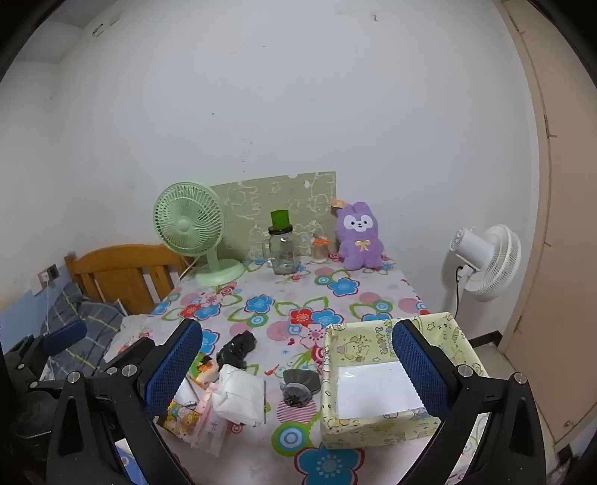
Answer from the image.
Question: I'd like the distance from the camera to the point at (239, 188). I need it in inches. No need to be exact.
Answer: ~29 inches

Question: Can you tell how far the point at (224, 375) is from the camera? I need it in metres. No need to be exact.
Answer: ~0.29 metres

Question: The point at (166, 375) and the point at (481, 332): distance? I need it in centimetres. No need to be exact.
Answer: ~151 centimetres

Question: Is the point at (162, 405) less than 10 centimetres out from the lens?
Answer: yes

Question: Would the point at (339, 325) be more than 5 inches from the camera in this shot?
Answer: yes

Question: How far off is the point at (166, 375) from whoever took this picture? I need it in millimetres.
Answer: ~67 millimetres

